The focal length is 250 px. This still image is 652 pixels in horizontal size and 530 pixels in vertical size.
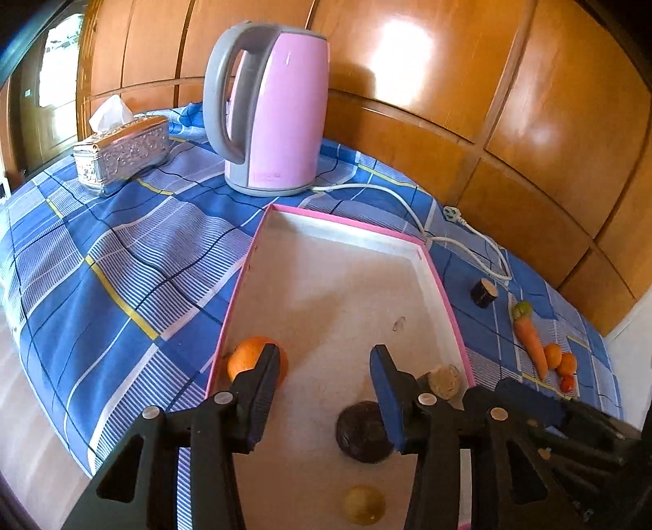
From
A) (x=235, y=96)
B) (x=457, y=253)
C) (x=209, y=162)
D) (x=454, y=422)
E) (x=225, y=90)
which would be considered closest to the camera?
(x=454, y=422)

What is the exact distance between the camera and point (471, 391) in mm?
114

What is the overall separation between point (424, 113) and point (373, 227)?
29.0 centimetres

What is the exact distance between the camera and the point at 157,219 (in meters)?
0.251

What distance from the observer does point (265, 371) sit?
98mm

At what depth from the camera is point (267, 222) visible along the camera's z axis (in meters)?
0.252

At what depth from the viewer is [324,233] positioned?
0.913 ft

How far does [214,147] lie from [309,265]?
0.180 meters

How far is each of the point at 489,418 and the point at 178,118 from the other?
0.769 metres

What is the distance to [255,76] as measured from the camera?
0.670 ft

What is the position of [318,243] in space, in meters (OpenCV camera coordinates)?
(-0.007, -0.044, 0.273)

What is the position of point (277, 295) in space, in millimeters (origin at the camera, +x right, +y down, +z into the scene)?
(-39, 10, 210)

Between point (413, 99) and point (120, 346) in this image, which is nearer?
point (120, 346)

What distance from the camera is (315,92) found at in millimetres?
248

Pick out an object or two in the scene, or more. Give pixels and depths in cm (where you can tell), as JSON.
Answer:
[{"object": "orange", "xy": [249, 361]}, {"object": "small yellowish fruit", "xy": [363, 503]}, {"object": "pink kettle", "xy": [269, 109], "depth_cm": 23.8}, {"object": "silver tissue box", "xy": [121, 147]}, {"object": "pink-rimmed white tray", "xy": [345, 261], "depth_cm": 26.5}, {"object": "dark round fruit", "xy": [361, 432], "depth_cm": 12.9}]

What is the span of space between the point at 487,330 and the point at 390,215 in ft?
0.658

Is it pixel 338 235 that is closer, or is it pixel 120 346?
pixel 120 346

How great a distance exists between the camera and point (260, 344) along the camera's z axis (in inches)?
5.66
